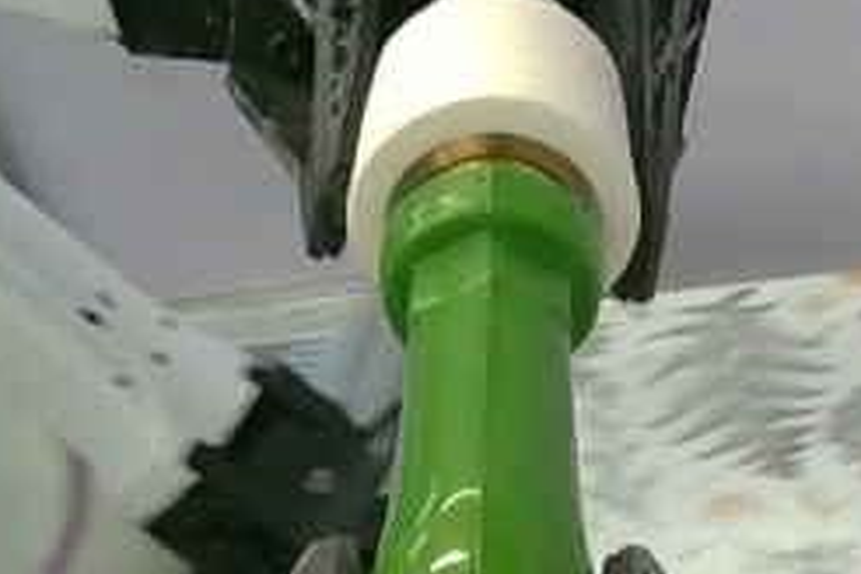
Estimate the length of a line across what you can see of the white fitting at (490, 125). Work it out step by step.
True size ≈ 3.3 cm
Edges: (361, 120), (624, 132)
Apparent size = sqrt((624 - 361)^2 + (132 - 120)^2) = 263 px
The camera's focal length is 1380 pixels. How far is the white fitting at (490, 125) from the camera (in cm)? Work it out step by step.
Depth = focal length * true size / apparent size = 1380 * 3.3 / 263 = 17.3 cm
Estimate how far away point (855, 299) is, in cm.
73.9
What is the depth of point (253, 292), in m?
0.899
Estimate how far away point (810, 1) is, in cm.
72.2
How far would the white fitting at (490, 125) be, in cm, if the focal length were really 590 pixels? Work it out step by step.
Depth = focal length * true size / apparent size = 590 * 3.3 / 263 = 7.4 cm
